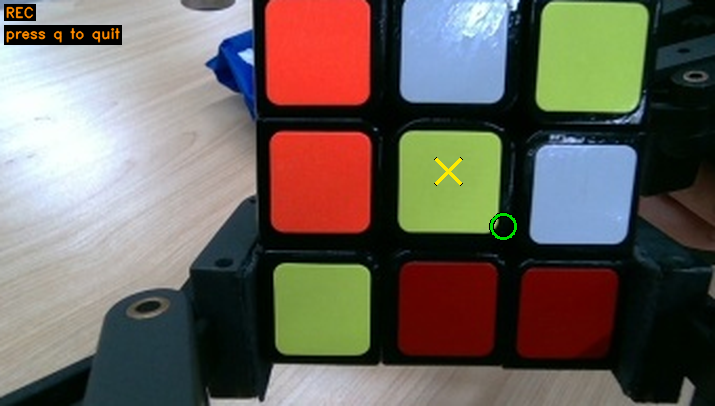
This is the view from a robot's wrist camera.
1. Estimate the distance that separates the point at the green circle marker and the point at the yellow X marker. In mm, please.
13 millimeters
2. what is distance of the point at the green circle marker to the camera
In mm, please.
71 millimeters
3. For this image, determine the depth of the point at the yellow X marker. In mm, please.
70 millimeters
